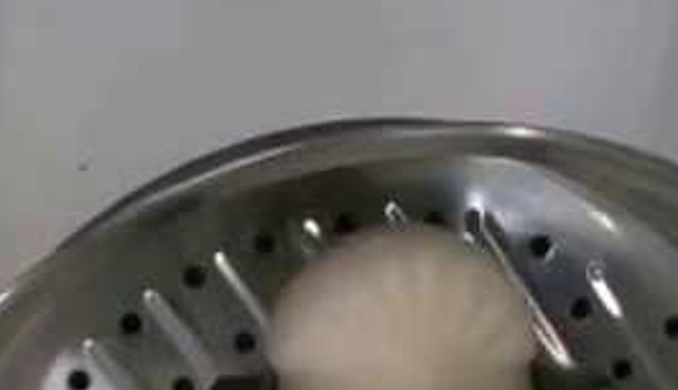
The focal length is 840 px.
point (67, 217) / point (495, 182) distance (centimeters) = 21.9
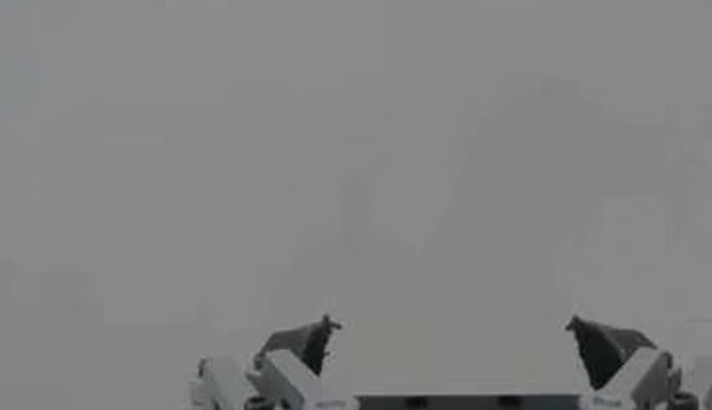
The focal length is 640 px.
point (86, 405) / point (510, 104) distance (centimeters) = 49.2
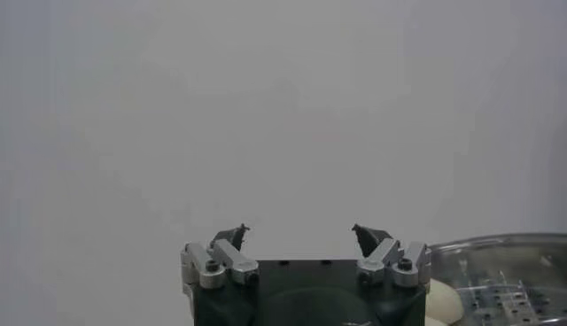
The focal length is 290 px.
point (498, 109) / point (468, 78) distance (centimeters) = 11.3
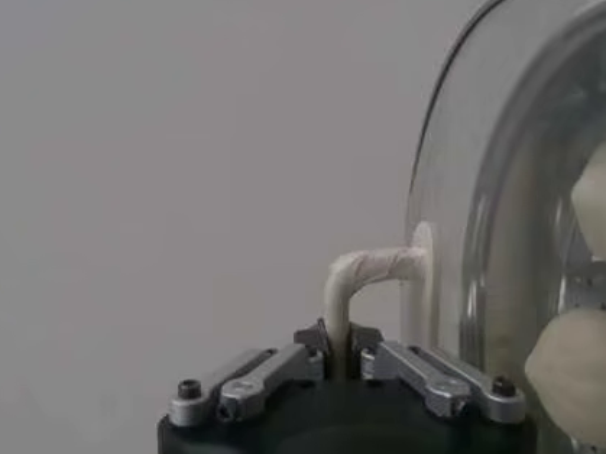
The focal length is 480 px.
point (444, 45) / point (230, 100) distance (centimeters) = 27.1
